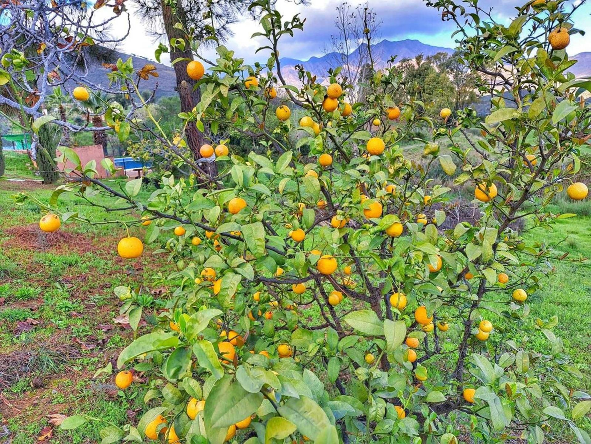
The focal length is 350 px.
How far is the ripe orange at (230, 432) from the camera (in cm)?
70.4
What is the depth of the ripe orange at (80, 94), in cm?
118.8
